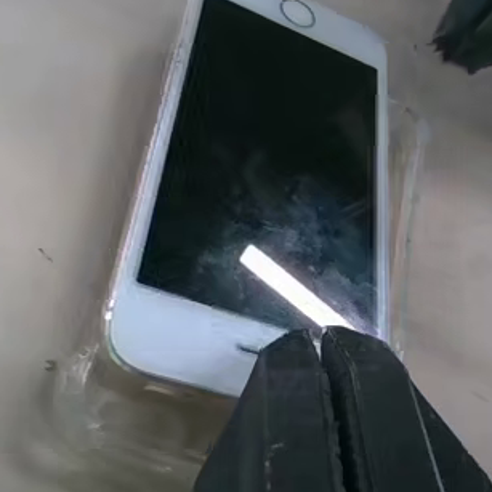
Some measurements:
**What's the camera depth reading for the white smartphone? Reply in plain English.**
Looks like 11.8 cm.

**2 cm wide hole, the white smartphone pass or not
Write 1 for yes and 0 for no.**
0

